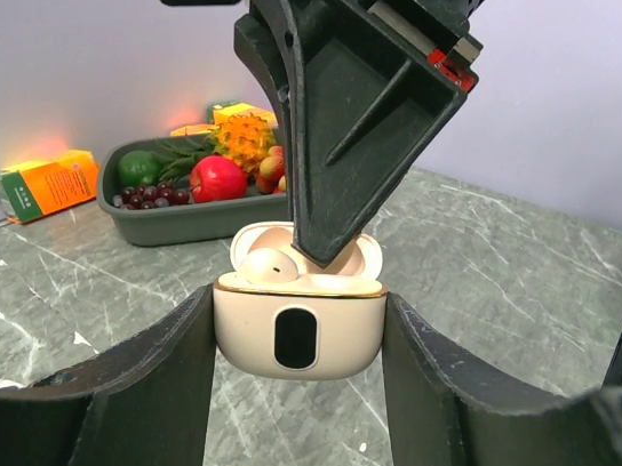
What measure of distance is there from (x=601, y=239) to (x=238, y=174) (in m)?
0.51

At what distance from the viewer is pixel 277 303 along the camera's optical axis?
128mm

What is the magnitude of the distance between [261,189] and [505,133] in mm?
405

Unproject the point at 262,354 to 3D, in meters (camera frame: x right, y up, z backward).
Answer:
(-0.014, -0.036, -0.131)

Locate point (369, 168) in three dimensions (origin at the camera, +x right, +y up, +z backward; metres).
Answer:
(0.021, 0.022, -0.156)

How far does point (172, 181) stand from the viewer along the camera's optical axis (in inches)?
26.44

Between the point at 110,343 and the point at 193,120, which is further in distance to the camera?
the point at 193,120

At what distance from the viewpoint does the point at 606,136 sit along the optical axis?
2.068ft

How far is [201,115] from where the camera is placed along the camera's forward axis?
34.43 inches

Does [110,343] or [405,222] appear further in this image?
[405,222]

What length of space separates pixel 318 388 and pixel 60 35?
605mm

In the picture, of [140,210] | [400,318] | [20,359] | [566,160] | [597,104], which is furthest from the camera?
[566,160]

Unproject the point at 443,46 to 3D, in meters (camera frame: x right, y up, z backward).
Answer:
(0.048, 0.067, -0.161)

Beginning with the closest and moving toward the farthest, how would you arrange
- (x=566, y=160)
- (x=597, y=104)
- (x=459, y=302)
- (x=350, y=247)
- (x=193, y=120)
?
(x=350, y=247)
(x=459, y=302)
(x=597, y=104)
(x=566, y=160)
(x=193, y=120)

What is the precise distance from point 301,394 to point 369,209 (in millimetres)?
280

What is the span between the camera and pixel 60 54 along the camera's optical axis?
25.69 inches

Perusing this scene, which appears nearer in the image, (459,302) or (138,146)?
(459,302)

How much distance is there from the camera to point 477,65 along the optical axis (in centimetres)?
70.9

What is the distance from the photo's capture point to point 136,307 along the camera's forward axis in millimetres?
486

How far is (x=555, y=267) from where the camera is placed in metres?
0.55

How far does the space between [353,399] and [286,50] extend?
1.018 feet

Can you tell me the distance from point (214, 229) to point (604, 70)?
0.57 meters

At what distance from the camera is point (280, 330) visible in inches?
5.08
